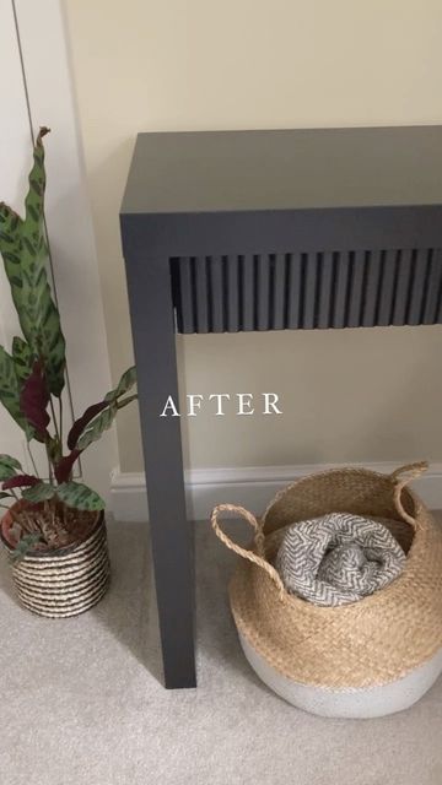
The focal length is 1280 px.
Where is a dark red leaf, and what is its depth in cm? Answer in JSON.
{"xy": [36, 400], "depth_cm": 208.3}
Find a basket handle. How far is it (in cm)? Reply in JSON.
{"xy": [244, 551], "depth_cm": 203.0}
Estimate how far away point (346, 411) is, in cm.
244.0
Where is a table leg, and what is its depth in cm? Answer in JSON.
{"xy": [162, 465], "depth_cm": 194.0}
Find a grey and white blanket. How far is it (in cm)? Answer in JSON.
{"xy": [338, 558], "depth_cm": 218.5}
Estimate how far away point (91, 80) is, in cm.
209.9
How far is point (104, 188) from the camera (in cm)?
218.6
